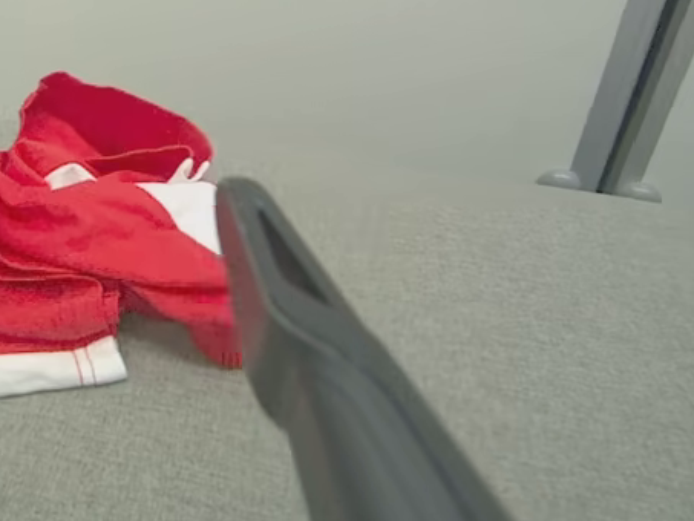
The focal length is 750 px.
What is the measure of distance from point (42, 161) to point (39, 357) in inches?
3.93

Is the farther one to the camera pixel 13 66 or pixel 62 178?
pixel 13 66

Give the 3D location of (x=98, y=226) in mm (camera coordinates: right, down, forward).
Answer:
(-99, -12, 299)

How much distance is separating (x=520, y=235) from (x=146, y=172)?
0.203 metres

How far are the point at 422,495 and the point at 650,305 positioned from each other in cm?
35.5

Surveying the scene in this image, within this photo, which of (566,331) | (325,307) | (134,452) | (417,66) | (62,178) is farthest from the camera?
(417,66)

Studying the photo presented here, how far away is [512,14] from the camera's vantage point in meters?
0.751

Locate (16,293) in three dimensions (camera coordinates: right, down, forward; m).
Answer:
(-0.128, 0.016, 0.283)

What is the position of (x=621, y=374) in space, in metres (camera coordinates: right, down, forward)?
(0.104, 0.043, 0.355)

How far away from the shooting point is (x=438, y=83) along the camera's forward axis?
79.0 centimetres

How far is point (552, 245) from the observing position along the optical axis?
1.450 ft

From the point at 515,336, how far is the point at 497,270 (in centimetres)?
5.3

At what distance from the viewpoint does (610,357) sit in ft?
1.190

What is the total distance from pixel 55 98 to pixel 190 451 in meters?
0.217

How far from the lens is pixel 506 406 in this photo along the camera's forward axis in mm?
325

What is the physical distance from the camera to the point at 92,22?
2.499ft

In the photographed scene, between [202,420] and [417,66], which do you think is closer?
[202,420]

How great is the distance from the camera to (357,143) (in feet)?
2.711

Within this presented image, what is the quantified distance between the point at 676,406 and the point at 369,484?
299 mm

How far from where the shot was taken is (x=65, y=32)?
76.8 cm

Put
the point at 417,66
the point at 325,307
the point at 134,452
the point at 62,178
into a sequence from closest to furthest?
the point at 325,307 < the point at 134,452 < the point at 62,178 < the point at 417,66

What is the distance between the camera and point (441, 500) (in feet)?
0.233
